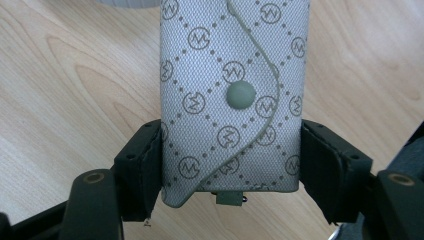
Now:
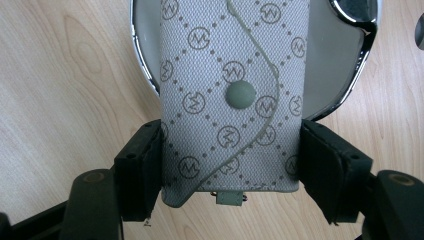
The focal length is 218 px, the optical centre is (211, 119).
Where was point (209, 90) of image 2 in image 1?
moved
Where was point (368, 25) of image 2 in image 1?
moved
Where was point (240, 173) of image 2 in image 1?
moved
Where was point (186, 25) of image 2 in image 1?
moved
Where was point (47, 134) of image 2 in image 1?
out of view
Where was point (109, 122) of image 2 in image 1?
[17, 35]
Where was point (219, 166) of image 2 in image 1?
moved
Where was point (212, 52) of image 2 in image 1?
moved
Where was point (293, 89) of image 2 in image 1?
moved
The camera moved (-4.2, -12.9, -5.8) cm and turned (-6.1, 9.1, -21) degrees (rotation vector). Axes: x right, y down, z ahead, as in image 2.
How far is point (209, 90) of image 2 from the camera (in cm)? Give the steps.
In image 1: it moved, so can't triangulate
Depth by eye ≈ 7.9 cm
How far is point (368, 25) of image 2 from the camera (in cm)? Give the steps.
In image 1: it moved, so can't triangulate
Depth by eye ≈ 10.0 cm
